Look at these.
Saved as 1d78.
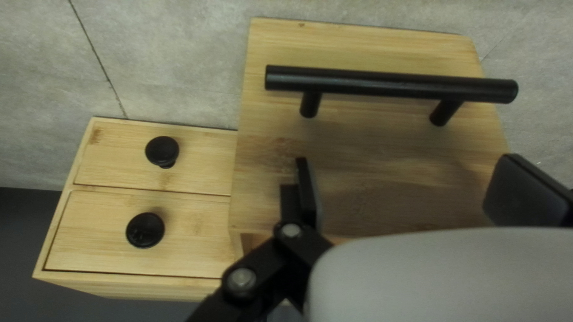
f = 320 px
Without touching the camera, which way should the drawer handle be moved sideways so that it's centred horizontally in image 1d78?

right

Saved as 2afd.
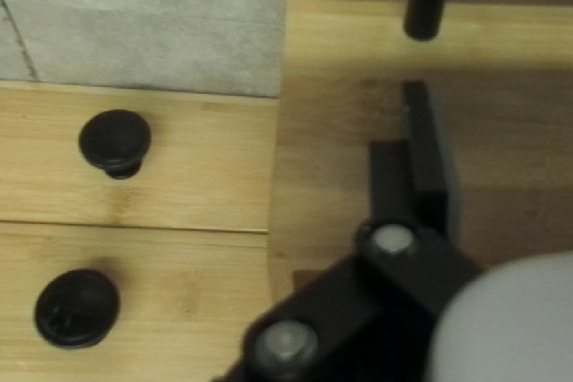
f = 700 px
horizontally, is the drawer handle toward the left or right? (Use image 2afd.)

left

